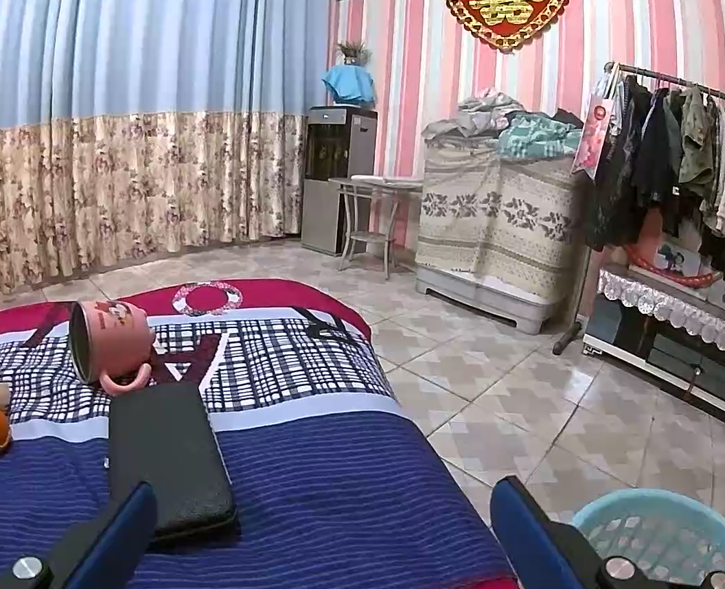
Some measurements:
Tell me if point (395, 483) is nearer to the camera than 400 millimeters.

Yep

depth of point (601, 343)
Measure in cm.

About 168.1 centimeters

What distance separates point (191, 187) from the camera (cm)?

About 245.6 centimeters

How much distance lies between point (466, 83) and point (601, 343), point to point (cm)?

About 162.6 centimeters

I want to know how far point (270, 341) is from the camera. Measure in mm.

About 423 millimeters

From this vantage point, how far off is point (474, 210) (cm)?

About 190.3 centimeters

